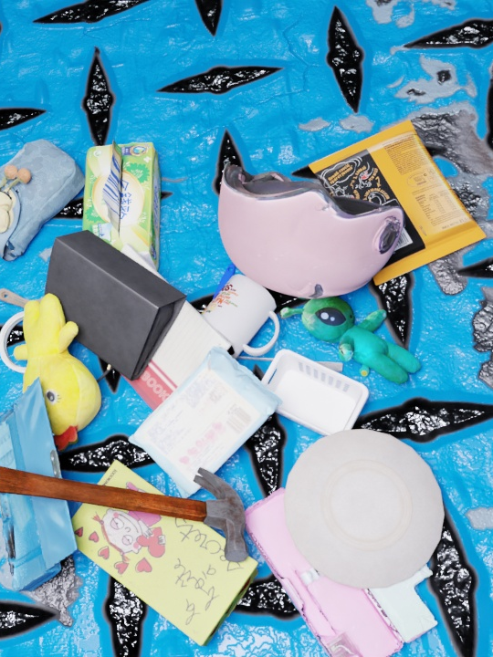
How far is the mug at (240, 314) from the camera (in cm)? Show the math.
Edges: (224, 283), (274, 344)
True span ≈ 10.7 cm
Span in pixels = √((274 − 224)² + (344 − 283)²) = 79 px
Focal length ≈ 840 px
Distance = focal length × true span ÷ span in pixels = 840 × 10.7 ÷ 79 = 113.8 cm
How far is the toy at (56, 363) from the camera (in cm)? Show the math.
Edges: (28, 301), (76, 439)
True span ≈ 19.8 cm
Span in pixels = √((76 − 28)² + (439 − 301)²) = 146 px
Distance = focal length × true span ÷ span in pixels = 840 × 19.8 ÷ 146 = 113.9 cm
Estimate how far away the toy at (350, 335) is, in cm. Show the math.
Edges: (313, 299), (414, 372)
True span ≈ 16.6 cm
Span in pixels = √((414 − 313)² + (372 − 299)²) = 125 px
Distance = focal length × true span ÷ span in pixels = 840 × 16.6 ÷ 125 = 111.6 cm
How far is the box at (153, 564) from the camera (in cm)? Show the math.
Edges: (80, 505), (227, 614)
True span ≈ 22.7 cm
Span in pixels = √((227 − 80)² + (614 − 505)²) = 183 px
Distance = focal length × true span ÷ span in pixels = 840 × 22.7 ÷ 183 = 104.2 cm
